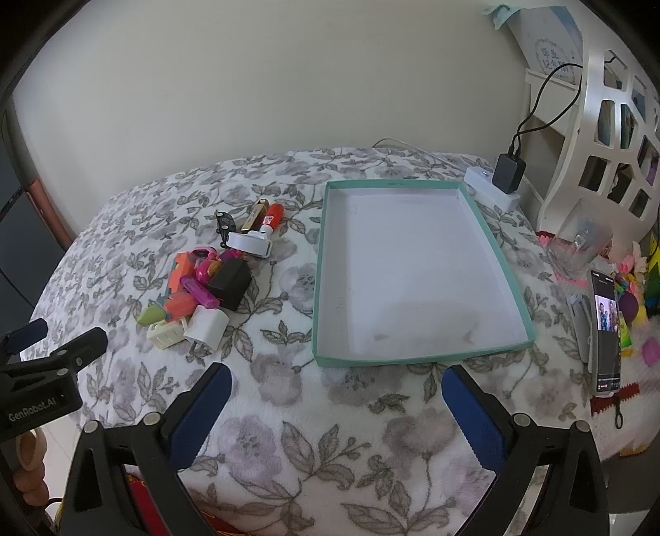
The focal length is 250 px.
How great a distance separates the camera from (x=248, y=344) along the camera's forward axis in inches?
10.24

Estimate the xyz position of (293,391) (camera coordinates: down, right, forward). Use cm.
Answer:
(9.6, -3.9, 22.6)

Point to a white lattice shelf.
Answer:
(610, 120)

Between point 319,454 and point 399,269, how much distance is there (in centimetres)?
22.1

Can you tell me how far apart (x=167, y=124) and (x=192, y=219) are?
1.369 feet

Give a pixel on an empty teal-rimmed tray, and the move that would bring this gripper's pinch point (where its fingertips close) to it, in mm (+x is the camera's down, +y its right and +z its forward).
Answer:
[490,239], offset (-105, 207, 159)

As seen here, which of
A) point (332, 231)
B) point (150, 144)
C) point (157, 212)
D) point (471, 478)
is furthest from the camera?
point (150, 144)

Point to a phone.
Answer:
[606, 330]

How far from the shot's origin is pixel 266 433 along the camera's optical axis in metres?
0.202

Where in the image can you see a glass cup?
(578,247)

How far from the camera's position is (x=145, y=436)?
53mm

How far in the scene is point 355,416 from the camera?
0.207 meters

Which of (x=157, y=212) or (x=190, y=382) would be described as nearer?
(x=190, y=382)

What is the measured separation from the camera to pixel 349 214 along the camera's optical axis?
1.212 ft

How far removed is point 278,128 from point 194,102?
0.868ft

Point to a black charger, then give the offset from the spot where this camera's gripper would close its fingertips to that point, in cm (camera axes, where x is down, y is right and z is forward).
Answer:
[500,181], offset (-22.6, 28.8, 21.3)

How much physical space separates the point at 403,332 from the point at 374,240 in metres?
0.138

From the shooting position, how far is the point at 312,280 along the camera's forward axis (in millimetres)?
304

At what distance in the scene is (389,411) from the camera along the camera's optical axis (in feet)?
0.676

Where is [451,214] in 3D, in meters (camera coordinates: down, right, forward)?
(-0.118, 0.182, 0.353)

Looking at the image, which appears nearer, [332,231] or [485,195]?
[332,231]

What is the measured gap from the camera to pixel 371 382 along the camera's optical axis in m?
0.225
